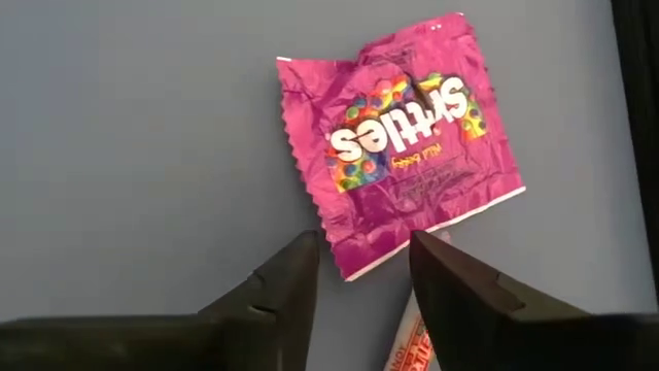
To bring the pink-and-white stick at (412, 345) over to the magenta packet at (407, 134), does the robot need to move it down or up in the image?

up

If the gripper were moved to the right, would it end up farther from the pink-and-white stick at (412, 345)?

No

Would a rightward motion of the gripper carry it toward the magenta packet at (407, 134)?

Yes

